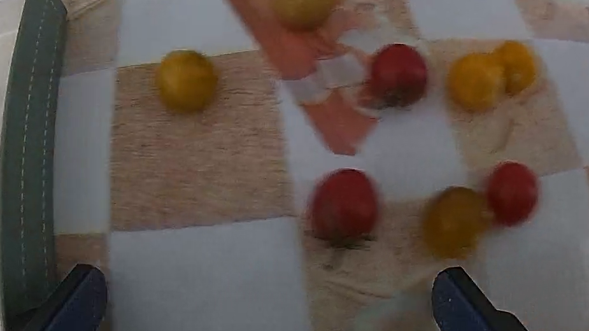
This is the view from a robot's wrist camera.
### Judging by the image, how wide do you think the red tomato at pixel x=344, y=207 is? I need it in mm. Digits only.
21

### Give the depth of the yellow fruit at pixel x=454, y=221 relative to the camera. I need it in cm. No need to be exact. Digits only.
11

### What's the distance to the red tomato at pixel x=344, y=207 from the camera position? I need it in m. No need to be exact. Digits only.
0.11

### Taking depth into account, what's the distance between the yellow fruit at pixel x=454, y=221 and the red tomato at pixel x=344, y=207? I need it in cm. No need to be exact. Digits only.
3

